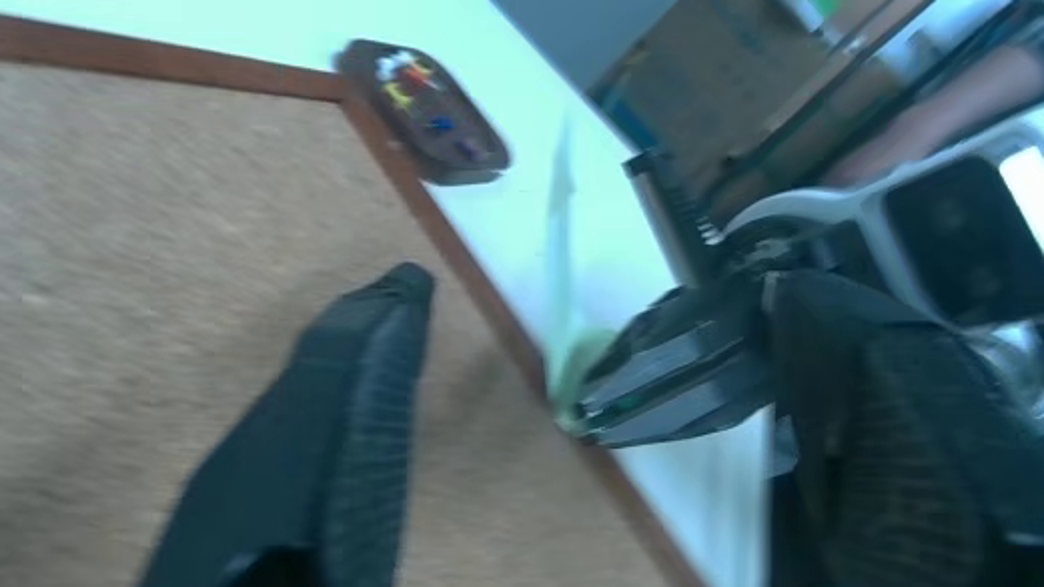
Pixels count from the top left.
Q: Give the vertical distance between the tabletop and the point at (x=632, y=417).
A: It's 8.1 cm up.
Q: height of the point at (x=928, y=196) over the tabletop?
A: It's 15.5 cm up.
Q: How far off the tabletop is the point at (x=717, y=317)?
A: Its height is 10.2 cm.
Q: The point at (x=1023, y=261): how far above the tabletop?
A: It's 16.1 cm up.
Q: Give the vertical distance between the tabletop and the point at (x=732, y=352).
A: It's 10.0 cm up.
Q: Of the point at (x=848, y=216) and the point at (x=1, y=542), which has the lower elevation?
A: It's the point at (x=1, y=542).
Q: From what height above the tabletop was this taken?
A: It's 15.4 cm up.
